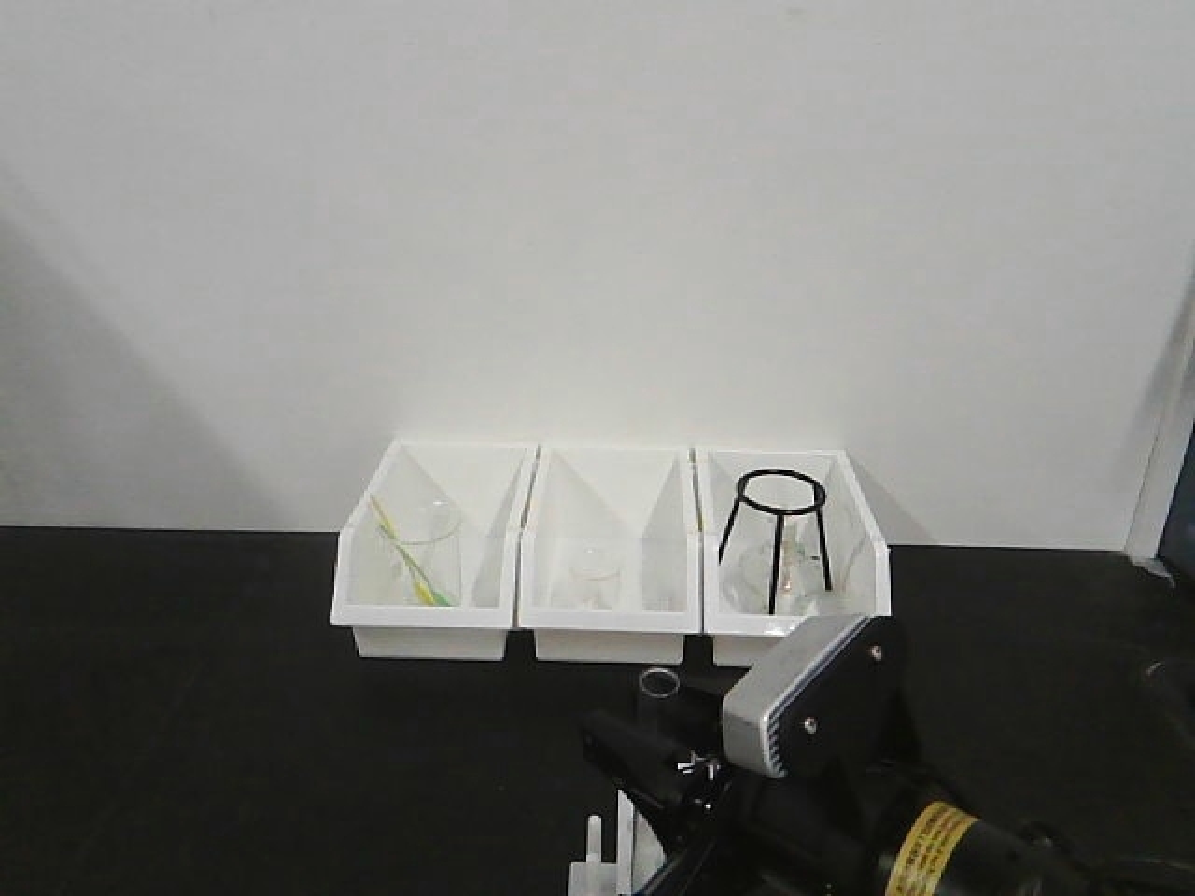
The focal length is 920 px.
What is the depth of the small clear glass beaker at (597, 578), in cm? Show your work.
Physical size ≈ 5.0 cm
Edges: (572, 578), (622, 578)
Apparent size = 622 - 572 = 50 px
Depth = focal length * physical size / apparent size = 920 * 5.0 / 50 = 92.0 cm
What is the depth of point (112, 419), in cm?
97.0
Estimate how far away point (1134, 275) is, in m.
0.86
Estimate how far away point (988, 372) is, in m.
0.92
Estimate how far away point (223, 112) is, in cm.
84.1
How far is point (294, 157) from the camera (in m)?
0.86
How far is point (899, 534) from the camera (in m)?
0.99
